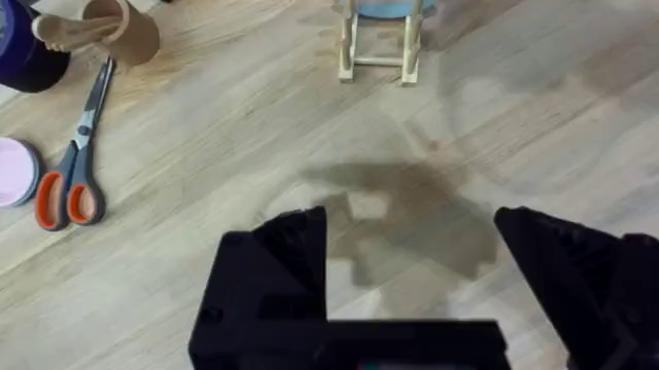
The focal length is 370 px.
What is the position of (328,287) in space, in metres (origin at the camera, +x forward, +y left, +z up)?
(0.403, -0.003, -0.106)

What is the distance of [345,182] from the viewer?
409mm

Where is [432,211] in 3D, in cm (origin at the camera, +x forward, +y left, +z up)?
(39.9, -11.3, -2.4)

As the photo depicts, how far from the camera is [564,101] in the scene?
39.4 cm

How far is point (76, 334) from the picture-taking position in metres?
0.42

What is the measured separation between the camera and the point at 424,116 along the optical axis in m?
0.41

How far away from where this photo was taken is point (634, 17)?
39.3cm

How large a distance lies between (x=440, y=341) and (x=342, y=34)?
35.7 cm

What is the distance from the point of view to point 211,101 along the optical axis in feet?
1.41

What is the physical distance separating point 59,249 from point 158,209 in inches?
5.00

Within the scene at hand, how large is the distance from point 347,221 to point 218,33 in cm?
26.3

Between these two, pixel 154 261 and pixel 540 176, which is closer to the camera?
pixel 540 176

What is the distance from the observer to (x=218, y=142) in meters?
0.42

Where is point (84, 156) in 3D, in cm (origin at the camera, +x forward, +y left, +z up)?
(43.0, 27.7, 3.7)

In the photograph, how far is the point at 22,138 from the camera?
0.45m

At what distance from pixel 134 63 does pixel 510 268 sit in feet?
1.55

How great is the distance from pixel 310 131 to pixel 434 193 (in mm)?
151

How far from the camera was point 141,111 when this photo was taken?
17.16 inches

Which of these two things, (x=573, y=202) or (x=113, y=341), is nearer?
(x=573, y=202)

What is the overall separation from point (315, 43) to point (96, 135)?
277 mm

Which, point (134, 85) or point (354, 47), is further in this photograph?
point (134, 85)
